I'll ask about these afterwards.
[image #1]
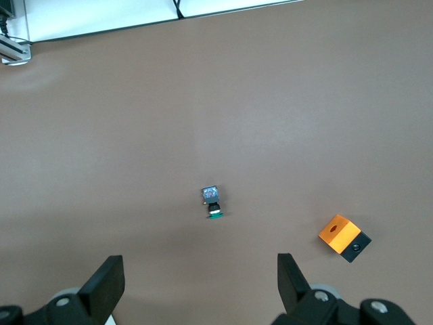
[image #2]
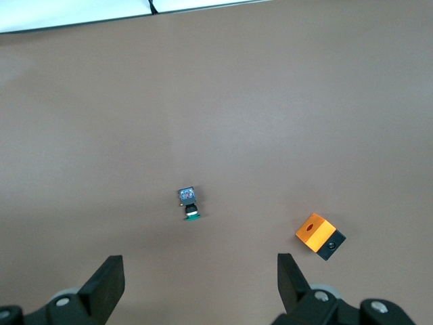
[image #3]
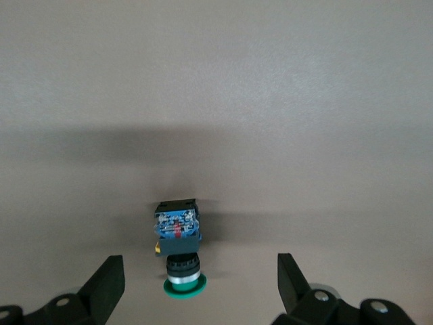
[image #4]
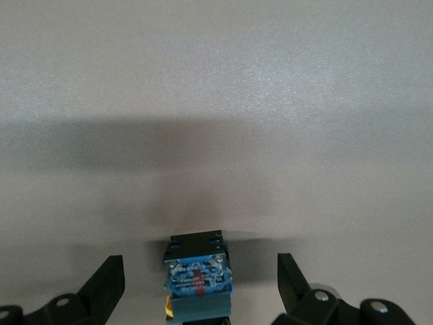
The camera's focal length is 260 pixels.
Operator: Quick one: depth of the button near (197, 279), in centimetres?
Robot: 13.4 centimetres.
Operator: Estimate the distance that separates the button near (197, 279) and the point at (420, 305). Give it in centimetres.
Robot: 15.1 centimetres.
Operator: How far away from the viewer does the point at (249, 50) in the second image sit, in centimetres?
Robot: 63.4 centimetres.
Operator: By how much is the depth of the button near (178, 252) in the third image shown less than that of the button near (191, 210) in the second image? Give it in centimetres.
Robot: 41.4 centimetres.
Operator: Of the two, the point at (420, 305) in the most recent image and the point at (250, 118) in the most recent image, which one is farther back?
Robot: The point at (420, 305) in the most recent image.
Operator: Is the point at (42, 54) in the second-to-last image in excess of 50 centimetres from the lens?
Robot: No.
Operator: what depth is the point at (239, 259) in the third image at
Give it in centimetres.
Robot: 24.1 centimetres.
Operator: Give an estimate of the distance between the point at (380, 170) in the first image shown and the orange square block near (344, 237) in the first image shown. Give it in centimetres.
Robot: 19.8 centimetres.
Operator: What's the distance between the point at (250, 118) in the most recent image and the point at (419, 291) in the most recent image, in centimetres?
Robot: 15.7 centimetres.
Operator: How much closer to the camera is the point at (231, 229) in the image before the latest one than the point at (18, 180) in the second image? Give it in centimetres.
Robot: 40.9 centimetres.
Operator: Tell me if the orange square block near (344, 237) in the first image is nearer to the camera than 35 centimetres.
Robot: No.
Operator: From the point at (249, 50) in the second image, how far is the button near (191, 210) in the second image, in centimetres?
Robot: 41.0 centimetres.
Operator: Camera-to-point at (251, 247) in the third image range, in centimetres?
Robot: 23.9 centimetres.
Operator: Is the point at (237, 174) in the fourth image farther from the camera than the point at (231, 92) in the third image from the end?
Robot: No.
